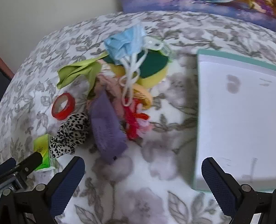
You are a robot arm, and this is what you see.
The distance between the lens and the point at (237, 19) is twelve inches.
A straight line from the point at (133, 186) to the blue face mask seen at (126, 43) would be seven inches long.
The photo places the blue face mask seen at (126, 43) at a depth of seven inches.
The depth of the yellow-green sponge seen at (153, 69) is eight inches.
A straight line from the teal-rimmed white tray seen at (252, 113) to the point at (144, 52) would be eight inches long.
